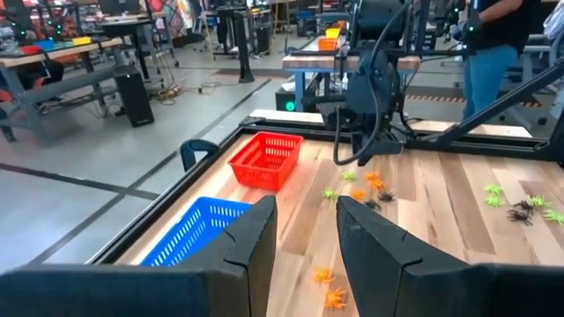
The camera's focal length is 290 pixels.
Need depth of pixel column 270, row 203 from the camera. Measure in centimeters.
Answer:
9.5 cm.
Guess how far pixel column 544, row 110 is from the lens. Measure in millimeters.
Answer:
2936 mm.
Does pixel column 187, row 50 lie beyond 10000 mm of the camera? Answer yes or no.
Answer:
No.
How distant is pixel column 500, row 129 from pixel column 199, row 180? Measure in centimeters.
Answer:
76.8 cm.
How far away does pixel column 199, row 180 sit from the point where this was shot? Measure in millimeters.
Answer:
620 mm.
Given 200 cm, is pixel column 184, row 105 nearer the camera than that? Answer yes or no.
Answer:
No.
